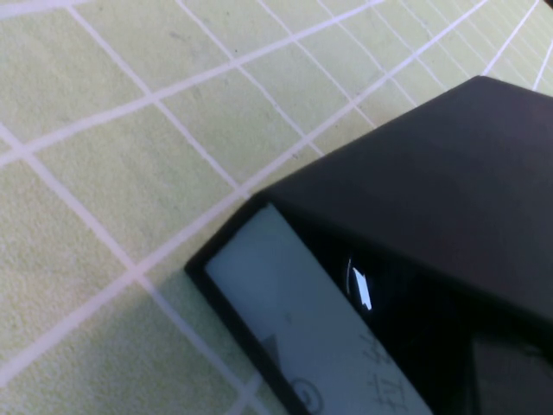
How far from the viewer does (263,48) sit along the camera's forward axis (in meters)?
0.206

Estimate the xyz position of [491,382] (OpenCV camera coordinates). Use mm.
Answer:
(31, 24, 74)

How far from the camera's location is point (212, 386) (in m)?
0.126

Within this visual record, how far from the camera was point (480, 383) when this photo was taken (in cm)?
7.4

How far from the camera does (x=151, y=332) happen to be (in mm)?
123

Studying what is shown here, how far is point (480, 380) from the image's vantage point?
0.075 meters

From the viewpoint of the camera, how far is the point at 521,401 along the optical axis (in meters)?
0.070

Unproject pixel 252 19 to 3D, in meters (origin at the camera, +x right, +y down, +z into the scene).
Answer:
(-0.008, -0.078, 0.210)

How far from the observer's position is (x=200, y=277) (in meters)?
0.134

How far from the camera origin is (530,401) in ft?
0.229

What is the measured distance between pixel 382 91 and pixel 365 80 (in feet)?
0.035

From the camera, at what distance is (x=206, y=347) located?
0.424 feet

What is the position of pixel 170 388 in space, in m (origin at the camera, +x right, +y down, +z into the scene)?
(-0.023, 0.040, 0.120)
